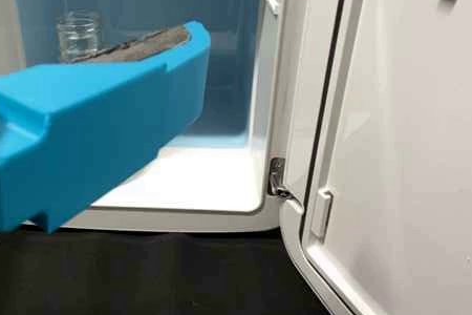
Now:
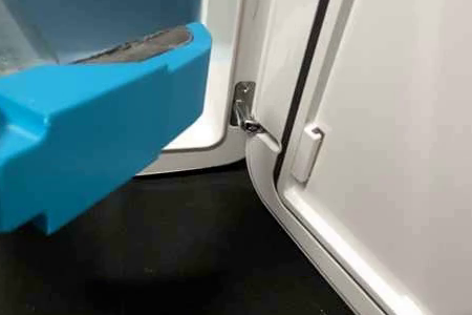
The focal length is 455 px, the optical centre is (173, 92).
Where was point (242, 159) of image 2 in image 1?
[278, 225]
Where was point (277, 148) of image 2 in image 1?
[301, 210]
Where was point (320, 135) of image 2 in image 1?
[330, 196]
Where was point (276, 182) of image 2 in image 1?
[301, 240]
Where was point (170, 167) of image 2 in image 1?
[218, 227]
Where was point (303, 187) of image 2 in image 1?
[322, 243]
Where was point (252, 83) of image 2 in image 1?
[283, 159]
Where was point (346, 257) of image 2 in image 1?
[354, 302]
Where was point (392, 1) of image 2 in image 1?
[364, 96]
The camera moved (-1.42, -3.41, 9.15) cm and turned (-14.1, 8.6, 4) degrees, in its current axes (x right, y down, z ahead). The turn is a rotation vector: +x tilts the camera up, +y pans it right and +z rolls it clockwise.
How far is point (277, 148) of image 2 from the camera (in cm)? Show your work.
Match in image 1: (301, 210)
Lens distortion: small
Without the rotation = (301, 210) rotated by (14.1, -8.6, -4) degrees = (230, 87)
Parallax in y = 87 - 148 = -61 px
Pixels from centre = 87 - 92 = -5 px
Depth = (focal length × move down - pixels from centre × move ahead) / parallax = (455 × (-3.41) - (-5) × 9.15) / (-61) = (-1551.55 - (-45.75)) / (-61) = -1505.8 / (-61) = 24.7 cm
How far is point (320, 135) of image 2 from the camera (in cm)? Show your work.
Match in image 1: (330, 196)
Lens distortion: small
Without the rotation = (330, 196) rotated by (14.1, -8.6, -4) degrees = (257, 72)
Parallax in x = 257 - 320 = -63 px
Pixels from centre = 257 - 173 = 84 px
Depth = (focal length × move right - pixels from centre × move ahead) / parallax = (455 × (-1.42) - 84 × 9.15) / (-63) = (-646.1 - 768.6) / (-63) = -1414.7 / (-63) = 22.5 cm
